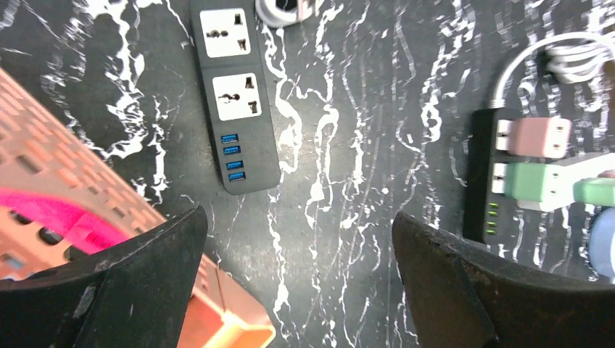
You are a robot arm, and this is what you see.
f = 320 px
Measured against the claw, the spare strip at 236,94 lies left.
To grasp the green plug at 540,181, the jaws have to slide right.
Judging by eye, the spare strip at 236,94 is 25 cm from the camera.
From the fingertips, the distance to the black power strip at 479,174 comes to 30 cm.
The pink plug at 533,136 is located 31 cm from the end effector's fingertips.
